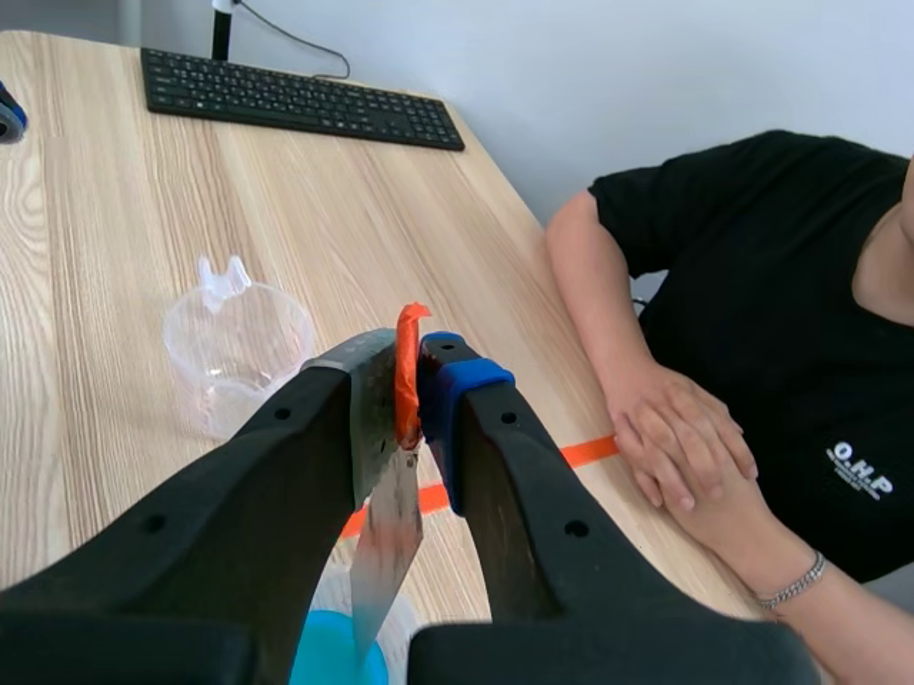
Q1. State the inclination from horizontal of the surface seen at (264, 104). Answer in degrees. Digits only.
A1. 3

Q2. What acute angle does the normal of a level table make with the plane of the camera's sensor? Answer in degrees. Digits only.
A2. 43

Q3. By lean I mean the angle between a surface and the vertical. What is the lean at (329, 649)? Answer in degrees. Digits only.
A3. 70

